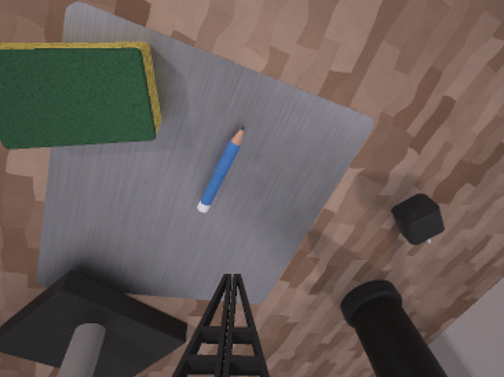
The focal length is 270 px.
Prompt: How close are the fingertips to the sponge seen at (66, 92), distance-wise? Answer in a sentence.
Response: Right now, the sponge seen at (66, 92) is 5.9 inches from the gripper tips.

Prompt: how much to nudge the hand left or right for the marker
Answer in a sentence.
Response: The arm's lateral step to align the jaws with the marker is 0.8 inches to the left.

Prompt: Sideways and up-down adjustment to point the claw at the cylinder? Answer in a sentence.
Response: To center the cylinder on the tool axis, the gripper moves 6.2 inches to the left and 7.2 inches down.

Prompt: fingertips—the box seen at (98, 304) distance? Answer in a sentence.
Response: The Euclidean distance from the gripper fingertips to the box seen at (98, 304) is 9.3 inches.

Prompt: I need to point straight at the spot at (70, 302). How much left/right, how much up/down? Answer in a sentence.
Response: Getting the TCP in line with the spot at (70, 302) takes 6.9 inches to the left and 5.5 inches down.

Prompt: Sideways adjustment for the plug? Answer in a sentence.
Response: Taken left-right from the claw, the plug is located 7.5 inches to the right.

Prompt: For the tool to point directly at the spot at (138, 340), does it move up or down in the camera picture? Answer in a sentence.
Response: To point right at the spot at (138, 340), the image-frame shift for the gripper is down.

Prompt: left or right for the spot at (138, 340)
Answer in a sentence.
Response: To center on the spot at (138, 340), the arm must translate left.

